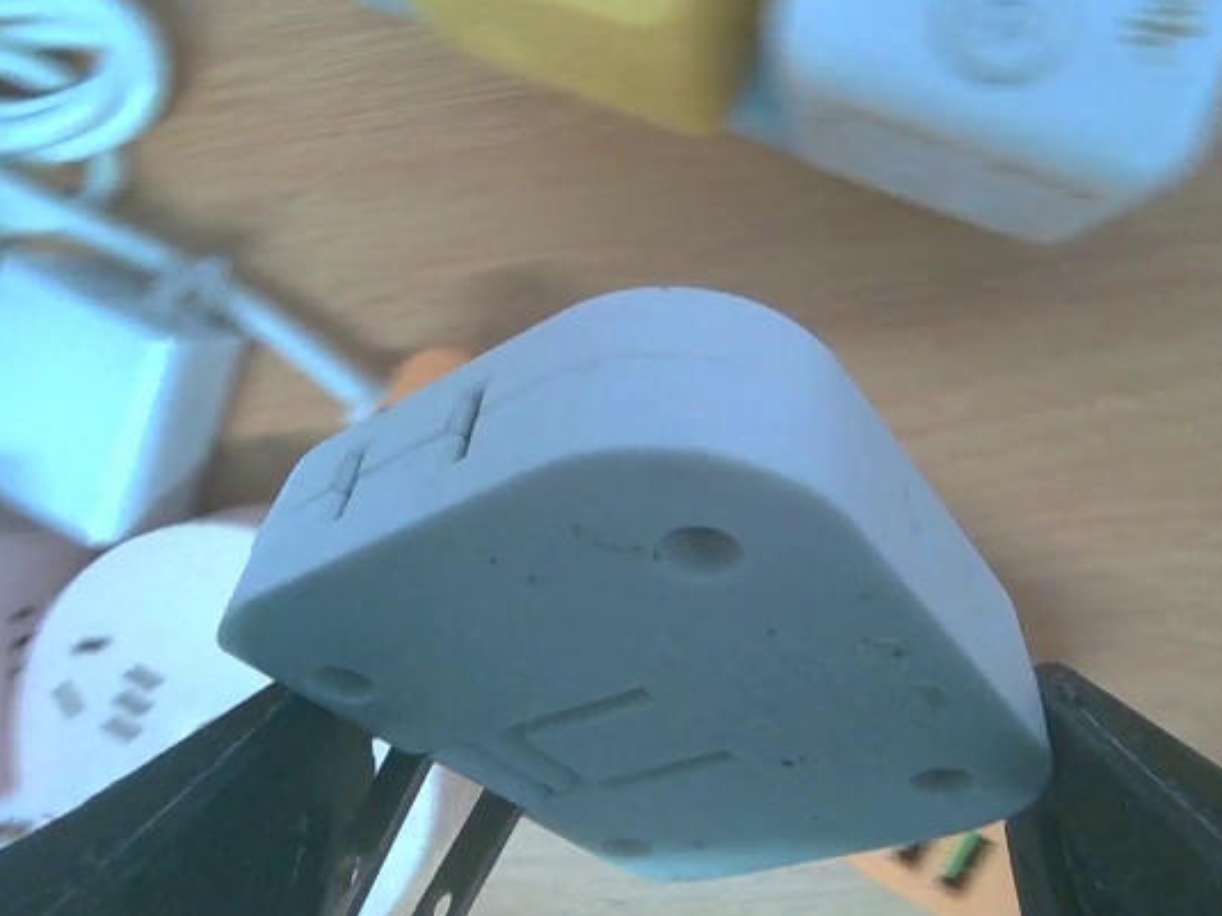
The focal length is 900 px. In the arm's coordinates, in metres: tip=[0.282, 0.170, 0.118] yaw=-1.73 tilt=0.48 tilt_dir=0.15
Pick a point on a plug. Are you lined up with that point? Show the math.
Plug: pixel (99, 382)
Going straight down, the gripper lands at: (689, 711)
Offset right in the image ≈ -0.141 m
Offset up in the image ≈ 0.036 m
Image right, in the arm's axes = (cos(yaw), sin(yaw)) = (cos(-1.73), sin(-1.73)) = (-0.159, -0.987)
Image up, in the arm's axes = (-sin(yaw), cos(yaw)) = (0.987, -0.159)
Move = offset right · image right + offset up · image up = -0.141 · (-0.159, -0.987) + 0.036 · (0.987, -0.159) = (0.058, 0.133) m
New position = tip + move = (0.282, 0.170) + (0.058, 0.133) = (0.340, 0.303) m
Length of the move = √(0.058² + 0.133²) = 0.145 m
Lined up (within 0.02 m)? 0.145 ≥ 0.02, so no
